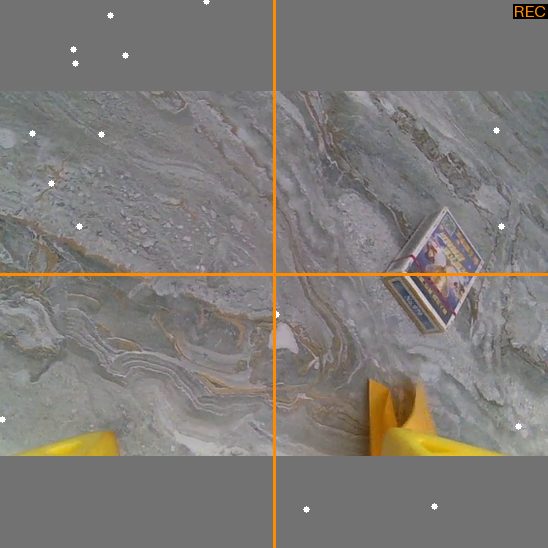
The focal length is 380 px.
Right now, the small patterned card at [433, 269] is 9.6 in from the gripper tips.
